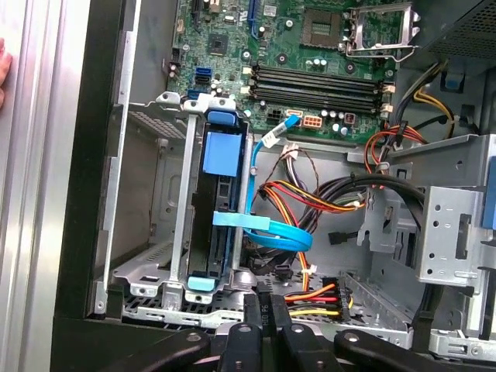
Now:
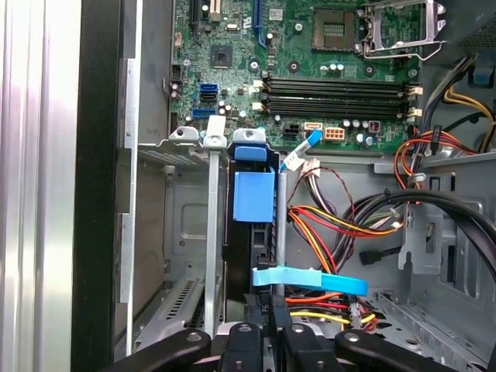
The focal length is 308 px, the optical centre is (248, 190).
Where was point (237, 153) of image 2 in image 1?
[210, 117]
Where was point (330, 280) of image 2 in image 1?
[277, 226]
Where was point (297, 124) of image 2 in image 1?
[280, 110]
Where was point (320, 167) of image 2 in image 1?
[296, 150]
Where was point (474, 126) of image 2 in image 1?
[442, 127]
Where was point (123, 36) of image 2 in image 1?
[124, 11]
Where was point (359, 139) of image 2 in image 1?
[335, 129]
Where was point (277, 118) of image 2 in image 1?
[262, 103]
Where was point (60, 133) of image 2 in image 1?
[67, 102]
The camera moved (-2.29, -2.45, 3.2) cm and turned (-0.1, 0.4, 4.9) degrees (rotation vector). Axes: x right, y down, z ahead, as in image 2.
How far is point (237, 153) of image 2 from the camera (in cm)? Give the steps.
Same point in image 1: (210, 117)
Lens distortion: small
Without the rotation = (210, 117) rotated by (0.1, -0.4, -4.9) degrees = (202, 120)
Parallax in x = 202 − 237 = -35 px
Pixels from centre = 202 − 248 = -46 px
Depth = (focal length × move right − pixels from centre × move ahead) / parallax = (308 × (-2.29) − (-46) × 3.2) / (-35) = (-705.32 − (-147.2)) / (-35) = -558.12 / (-35) = 15.9 cm
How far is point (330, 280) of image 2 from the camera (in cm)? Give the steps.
Same point in image 1: (277, 226)
Lens distortion: small
Without the rotation = (277, 226) rotated by (0.1, -0.4, -4.9) degrees = (278, 223)
Parallax in y = 223 − 280 = -57 px
Pixels from centre = 223 − 190 = 33 px
Depth = (focal length × move down − pixels from centre × move ahead) / parallax = (308 × (-2.45) − 33 × 3.2) / (-57) = (-754.6 − 105.6) / (-57) = -860.2 / (-57) = 15.1 cm
